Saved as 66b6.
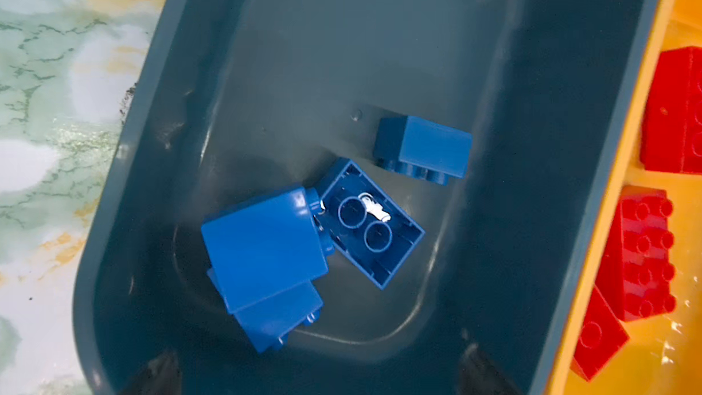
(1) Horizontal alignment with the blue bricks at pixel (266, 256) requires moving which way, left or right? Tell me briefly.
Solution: Left, I think.
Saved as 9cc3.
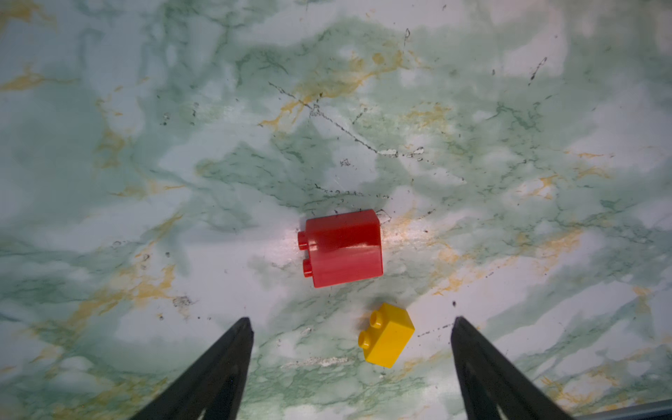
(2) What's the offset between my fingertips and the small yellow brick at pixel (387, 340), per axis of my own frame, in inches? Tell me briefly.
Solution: Roughly 0.9 inches to the right, 2.0 inches down and 1.2 inches forward.
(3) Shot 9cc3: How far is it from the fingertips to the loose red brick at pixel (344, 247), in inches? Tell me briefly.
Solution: About 1.5 inches straight-line.
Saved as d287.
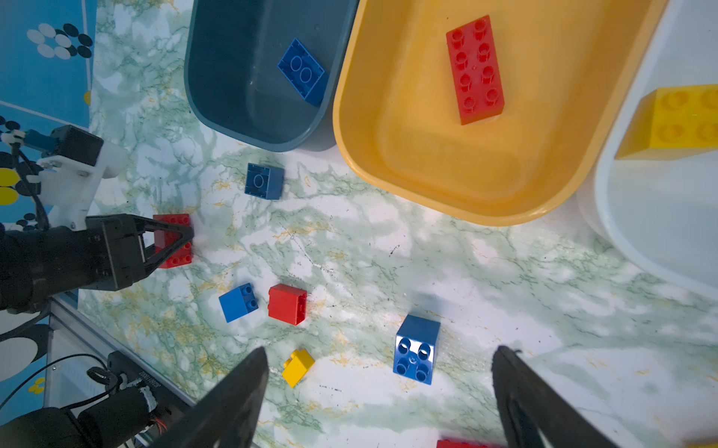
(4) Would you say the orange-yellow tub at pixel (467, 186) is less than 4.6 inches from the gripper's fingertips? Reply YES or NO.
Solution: NO
